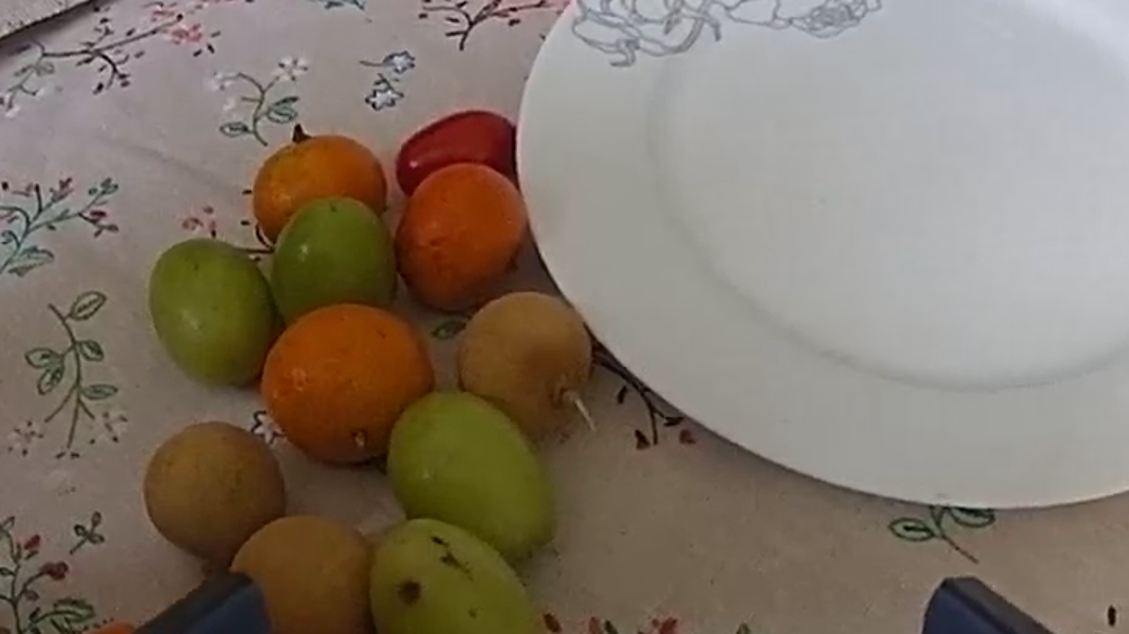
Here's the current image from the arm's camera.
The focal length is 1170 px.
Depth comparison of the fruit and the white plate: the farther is the white plate.
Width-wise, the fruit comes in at 1.1 in.
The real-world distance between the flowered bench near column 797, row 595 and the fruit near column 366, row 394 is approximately 3.6 in.
